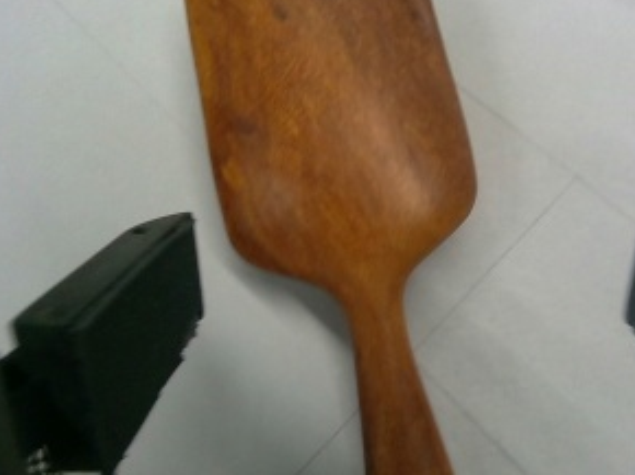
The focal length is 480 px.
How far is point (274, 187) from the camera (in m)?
0.141
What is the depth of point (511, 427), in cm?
15.4
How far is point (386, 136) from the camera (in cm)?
13.9
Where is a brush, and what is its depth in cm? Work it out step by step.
Position in the image: (329, 114)
Edges: (228, 227), (477, 186)
Apparent span = sqrt((477 - 228)^2 + (227 - 186)^2) = 252 px
True span: about 7.5 cm
Depth = focal length * true span / apparent span = 480 * 7.5 / 252 = 14.3 cm
